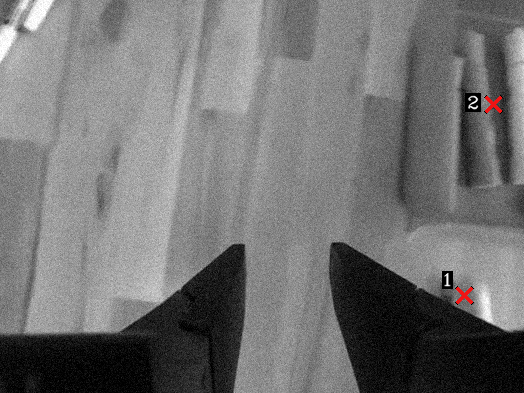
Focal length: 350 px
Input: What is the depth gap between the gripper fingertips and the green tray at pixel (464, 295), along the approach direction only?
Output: Approx. 0.131 m.
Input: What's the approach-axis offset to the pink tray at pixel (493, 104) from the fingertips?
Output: Approx. 0.194 m.
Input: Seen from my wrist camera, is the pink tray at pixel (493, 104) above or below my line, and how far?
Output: Up: 0.026 m.
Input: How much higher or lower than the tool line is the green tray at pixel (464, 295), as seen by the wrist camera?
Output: Down: 0.111 m.
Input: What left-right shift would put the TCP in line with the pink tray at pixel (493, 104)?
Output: Right: 0.177 m.
